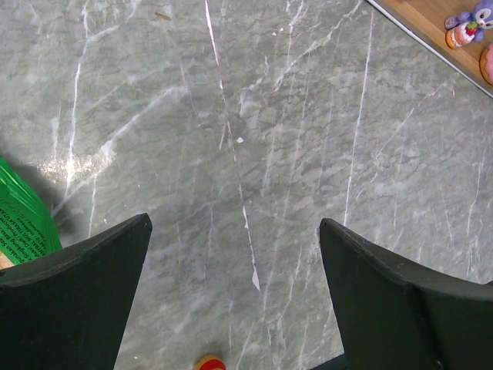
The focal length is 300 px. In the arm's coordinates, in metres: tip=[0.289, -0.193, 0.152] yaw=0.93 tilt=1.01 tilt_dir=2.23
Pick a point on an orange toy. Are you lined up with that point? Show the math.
Orange toy: pixel (208, 358)
Going straight down, the gripper lands at: (181, 215)
Gap right in the picture: about 0.027 m
Gap up in the picture: about -0.131 m
Picture right, in the arm's axes = (cos(yaw), sin(yaw)) = (cos(0.93), sin(0.93)) = (0.598, 0.802)
Picture up, in the arm's axes = (-sin(yaw), cos(yaw)) = (-0.802, 0.598)
Move = gap right * picture right + gap up * picture up = 0.027 * (0.598, 0.802) + (-0.131) * (-0.802, 0.598) = (0.121, -0.057) m
New position = tip + move = (0.289, -0.193) + (0.121, -0.057) = (0.410, -0.250) m
Distance to move = sqrt(0.121^2 + (-0.057)^2) = 0.134 m
Lined up (within 0.02 m)? 0.134 >= 0.02, so no
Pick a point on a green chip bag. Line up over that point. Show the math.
Green chip bag: pixel (28, 230)
Going straight down, the gripper lands at: (181, 215)
Gap right in the picture: about -0.104 m
Gap up in the picture: about -0.008 m
Picture right, in the arm's axes = (cos(yaw), sin(yaw)) = (cos(0.93), sin(0.93)) = (0.598, 0.802)
Picture up, in the arm's axes = (-sin(yaw), cos(yaw)) = (-0.802, 0.598)
Move = gap right * picture right + gap up * picture up = -0.104 * (0.598, 0.802) + (-0.008) * (-0.802, 0.598) = (-0.056, -0.088) m
New position = tip + move = (0.289, -0.193) + (-0.056, -0.088) = (0.233, -0.281) m
Distance to move = sqrt((-0.056)^2 + (-0.088)^2) = 0.104 m
Lined up to begin with (within 0.02 m)? 0.104 >= 0.02, so no
